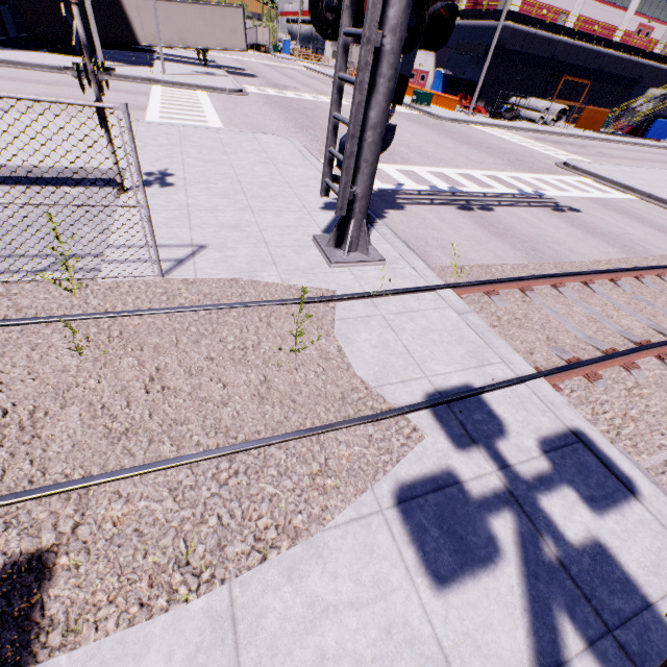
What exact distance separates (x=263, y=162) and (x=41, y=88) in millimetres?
12494

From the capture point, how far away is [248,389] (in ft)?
11.4

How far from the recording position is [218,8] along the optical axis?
2595 centimetres

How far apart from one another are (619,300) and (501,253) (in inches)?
98.6

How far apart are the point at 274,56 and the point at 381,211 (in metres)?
78.6

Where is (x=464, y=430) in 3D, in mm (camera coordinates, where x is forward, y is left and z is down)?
(3568, -1399, 1043)

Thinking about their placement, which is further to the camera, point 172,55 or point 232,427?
point 172,55

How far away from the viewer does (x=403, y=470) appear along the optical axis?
3.12 m

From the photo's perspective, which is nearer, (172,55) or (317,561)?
(317,561)

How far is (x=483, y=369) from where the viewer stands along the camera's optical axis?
436 cm

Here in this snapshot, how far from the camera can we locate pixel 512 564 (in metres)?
2.65

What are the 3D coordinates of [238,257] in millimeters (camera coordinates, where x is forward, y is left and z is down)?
(5578, 1595, -1264)

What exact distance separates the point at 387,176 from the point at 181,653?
41.3ft

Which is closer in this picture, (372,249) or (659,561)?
(659,561)

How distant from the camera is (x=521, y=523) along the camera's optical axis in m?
2.91

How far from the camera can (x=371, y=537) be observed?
104 inches

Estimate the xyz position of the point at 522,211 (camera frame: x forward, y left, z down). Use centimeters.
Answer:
(1100, -624, -404)

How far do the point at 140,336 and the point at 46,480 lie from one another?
65.9 inches

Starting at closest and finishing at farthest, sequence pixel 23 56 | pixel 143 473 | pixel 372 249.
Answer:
pixel 143 473, pixel 372 249, pixel 23 56

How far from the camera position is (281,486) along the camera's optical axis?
278 cm

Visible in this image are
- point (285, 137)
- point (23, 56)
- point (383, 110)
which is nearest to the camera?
point (383, 110)

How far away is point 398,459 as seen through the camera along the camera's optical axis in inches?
126

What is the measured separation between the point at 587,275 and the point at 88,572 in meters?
9.07
